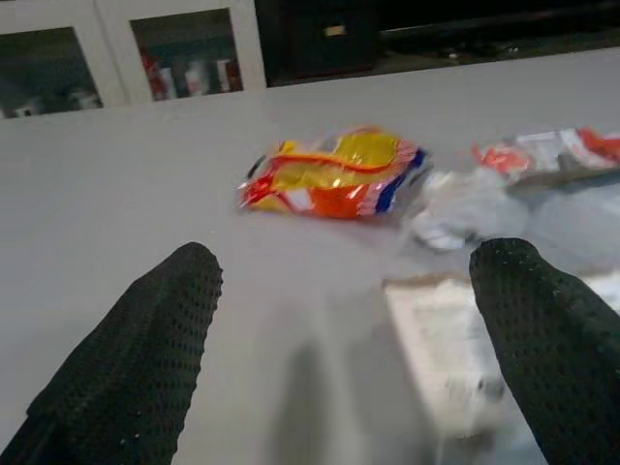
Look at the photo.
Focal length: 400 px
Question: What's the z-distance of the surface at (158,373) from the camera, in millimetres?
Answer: 66 millimetres

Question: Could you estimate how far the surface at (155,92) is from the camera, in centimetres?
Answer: 104.9 centimetres

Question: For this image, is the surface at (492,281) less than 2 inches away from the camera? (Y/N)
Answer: N

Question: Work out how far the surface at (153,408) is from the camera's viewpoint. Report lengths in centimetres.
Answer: 6.5 centimetres

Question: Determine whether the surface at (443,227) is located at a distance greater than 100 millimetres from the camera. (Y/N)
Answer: Y

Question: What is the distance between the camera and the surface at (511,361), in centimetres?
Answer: 8.2 centimetres

